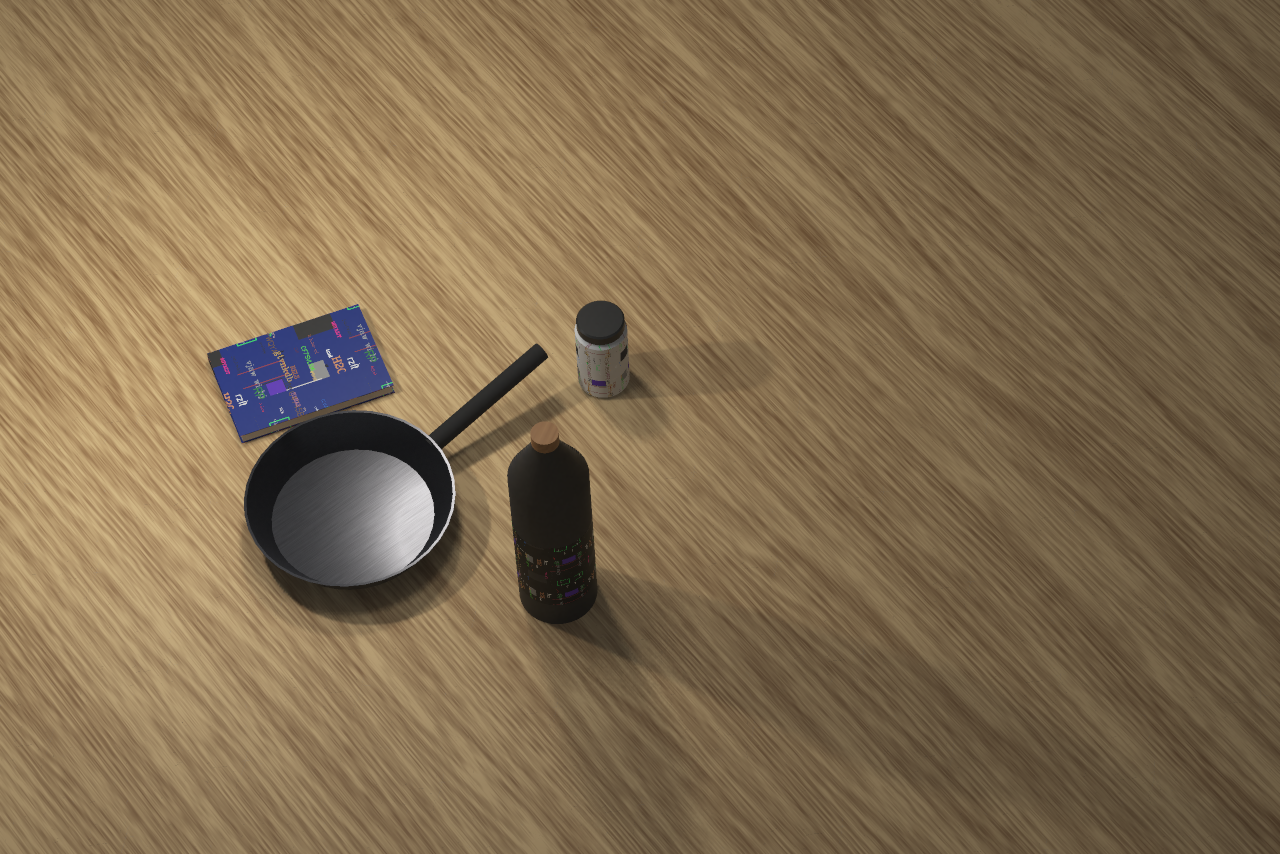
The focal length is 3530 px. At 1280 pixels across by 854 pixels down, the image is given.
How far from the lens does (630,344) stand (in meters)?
4.159

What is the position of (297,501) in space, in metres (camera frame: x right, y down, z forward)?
(-0.392, 0.085, 4.040)

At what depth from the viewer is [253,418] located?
4.095 meters

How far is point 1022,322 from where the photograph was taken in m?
4.162

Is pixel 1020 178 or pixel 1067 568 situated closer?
pixel 1067 568

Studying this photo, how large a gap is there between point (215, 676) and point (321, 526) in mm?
222

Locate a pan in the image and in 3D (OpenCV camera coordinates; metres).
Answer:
(361, 490), at (-0.319, 0.073, 4.046)

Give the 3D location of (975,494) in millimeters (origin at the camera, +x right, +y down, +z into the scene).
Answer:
(383, 77, 4024)

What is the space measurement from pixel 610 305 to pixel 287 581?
48.4cm

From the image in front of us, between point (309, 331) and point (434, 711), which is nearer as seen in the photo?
point (434, 711)

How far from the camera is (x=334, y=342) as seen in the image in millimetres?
4154

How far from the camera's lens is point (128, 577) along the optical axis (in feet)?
13.098

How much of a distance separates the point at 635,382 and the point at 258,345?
44.7 cm

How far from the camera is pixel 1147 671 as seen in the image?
152.93 inches

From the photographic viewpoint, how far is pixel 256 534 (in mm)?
3975

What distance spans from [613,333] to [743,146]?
1.370 feet

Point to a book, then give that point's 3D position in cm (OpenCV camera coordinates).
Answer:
(300, 373), at (-39.7, -6.3, 413.0)

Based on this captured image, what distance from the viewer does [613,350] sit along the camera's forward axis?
13.251ft
